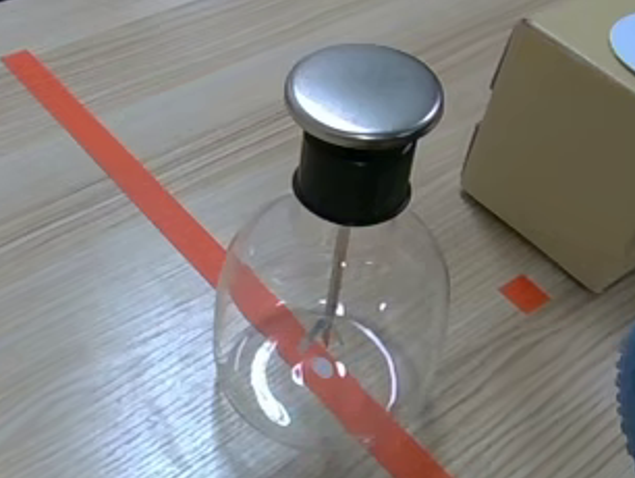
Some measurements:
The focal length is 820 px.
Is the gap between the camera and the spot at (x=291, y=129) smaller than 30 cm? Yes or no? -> no
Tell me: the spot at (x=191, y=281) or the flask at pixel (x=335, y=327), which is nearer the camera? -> The flask at pixel (x=335, y=327) is closer to the camera.
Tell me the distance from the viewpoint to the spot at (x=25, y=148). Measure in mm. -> Roughly 455 mm from the viewpoint.
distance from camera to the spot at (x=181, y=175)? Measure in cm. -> I'd estimate 45.4 cm.
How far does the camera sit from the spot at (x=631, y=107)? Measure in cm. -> The camera is 36.9 cm from the spot at (x=631, y=107).
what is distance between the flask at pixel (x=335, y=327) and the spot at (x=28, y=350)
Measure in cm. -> ~15.2 cm
